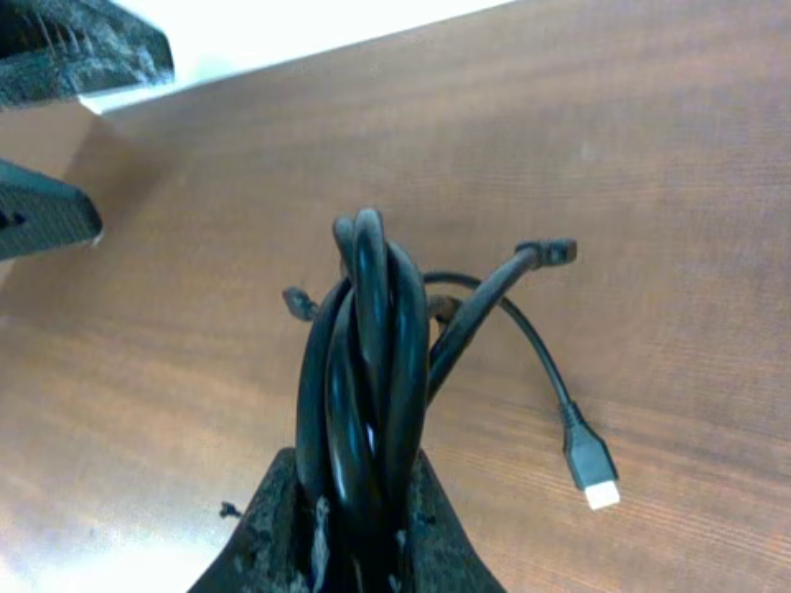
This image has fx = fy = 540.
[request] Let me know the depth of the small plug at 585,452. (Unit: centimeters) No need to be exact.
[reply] 30
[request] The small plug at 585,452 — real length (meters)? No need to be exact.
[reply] 0.06
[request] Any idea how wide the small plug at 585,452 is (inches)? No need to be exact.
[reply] 1
